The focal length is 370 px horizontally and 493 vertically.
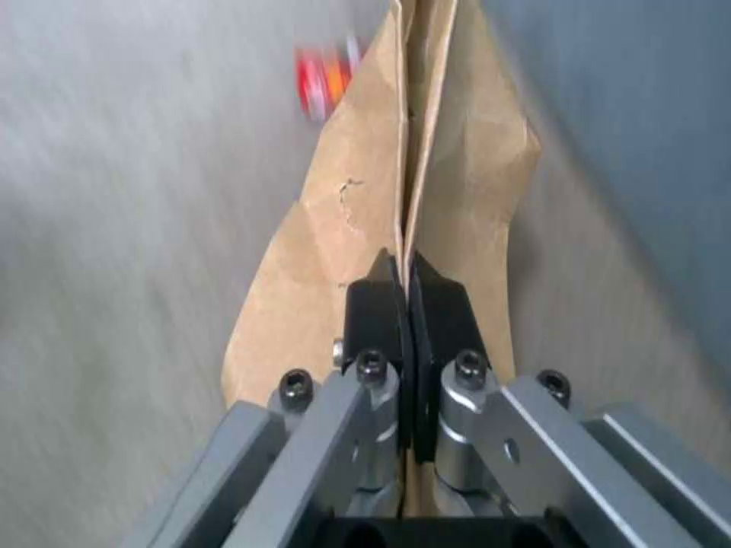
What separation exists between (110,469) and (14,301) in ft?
0.415

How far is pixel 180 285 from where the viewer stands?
0.233m

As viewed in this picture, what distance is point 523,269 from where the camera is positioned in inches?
8.87

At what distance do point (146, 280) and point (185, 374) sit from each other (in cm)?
6.5

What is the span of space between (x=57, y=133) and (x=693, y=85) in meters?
0.441

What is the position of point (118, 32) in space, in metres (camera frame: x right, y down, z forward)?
(-0.271, -0.197, 0.399)

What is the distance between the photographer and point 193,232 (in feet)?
0.831

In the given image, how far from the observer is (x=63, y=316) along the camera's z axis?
0.228 m

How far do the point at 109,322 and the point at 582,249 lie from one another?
29.3 cm

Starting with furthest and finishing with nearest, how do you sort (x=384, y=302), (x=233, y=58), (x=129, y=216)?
(x=233, y=58), (x=129, y=216), (x=384, y=302)

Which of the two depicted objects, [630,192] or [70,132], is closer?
[630,192]

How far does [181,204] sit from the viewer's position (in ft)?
0.876

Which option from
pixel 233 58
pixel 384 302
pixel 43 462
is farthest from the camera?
pixel 233 58

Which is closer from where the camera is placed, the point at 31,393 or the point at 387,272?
the point at 387,272

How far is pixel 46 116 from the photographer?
32.4 centimetres

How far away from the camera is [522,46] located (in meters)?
0.283

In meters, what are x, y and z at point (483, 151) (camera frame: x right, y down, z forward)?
(0.052, -0.040, 0.163)

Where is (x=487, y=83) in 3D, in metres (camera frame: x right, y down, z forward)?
(0.052, -0.061, 0.158)

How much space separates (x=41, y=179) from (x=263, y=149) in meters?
0.175

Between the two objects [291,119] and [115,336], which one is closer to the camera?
[115,336]

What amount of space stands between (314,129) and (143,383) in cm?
18.2

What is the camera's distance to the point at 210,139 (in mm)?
300

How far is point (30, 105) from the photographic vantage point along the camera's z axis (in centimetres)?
33.3
